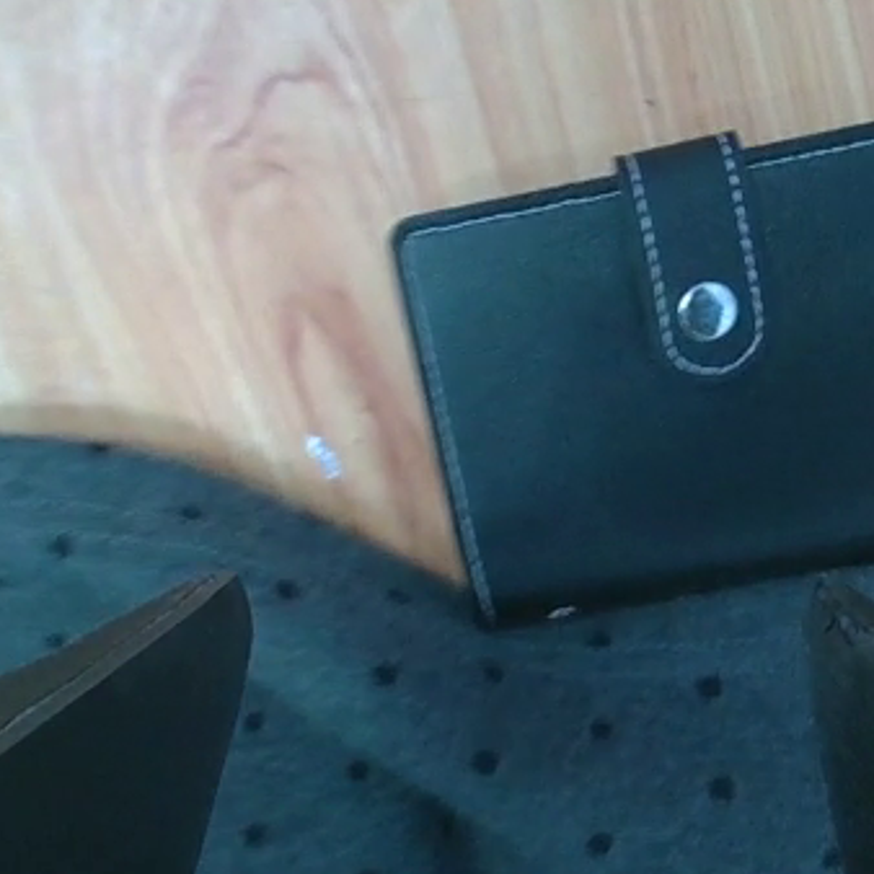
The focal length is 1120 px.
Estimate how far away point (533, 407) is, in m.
0.200
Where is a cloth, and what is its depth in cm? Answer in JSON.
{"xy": [518, 872], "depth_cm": 20.3}
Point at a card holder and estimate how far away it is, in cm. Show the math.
Location: (709, 327)
Edges: (681, 143), (759, 578)
Apparent span = sqrt((759 - 681)^2 + (578 - 143)^2) = 442 px
Real span ≈ 7.9 cm
Depth = focal length * real span / apparent span = 1120 * 7.9 / 442 = 20.0 cm
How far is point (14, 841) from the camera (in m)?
0.088
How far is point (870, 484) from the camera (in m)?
0.201
